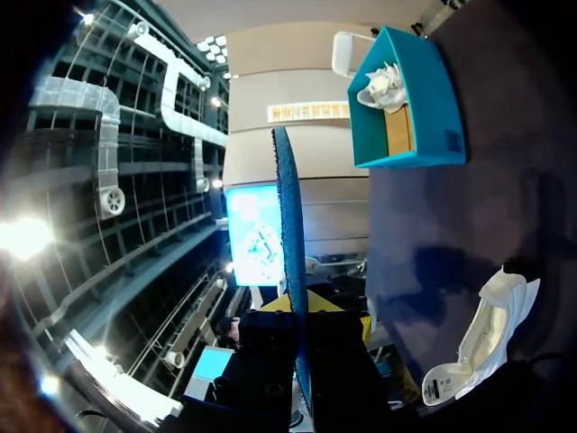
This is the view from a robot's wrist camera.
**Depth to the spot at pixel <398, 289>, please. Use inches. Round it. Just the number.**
23

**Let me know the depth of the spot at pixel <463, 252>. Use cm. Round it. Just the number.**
29

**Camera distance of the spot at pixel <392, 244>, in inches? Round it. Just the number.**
25

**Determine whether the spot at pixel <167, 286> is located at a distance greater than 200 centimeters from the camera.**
Yes

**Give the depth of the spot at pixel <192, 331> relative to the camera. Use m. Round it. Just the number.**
4.10

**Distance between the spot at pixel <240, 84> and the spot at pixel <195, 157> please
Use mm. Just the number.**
3483

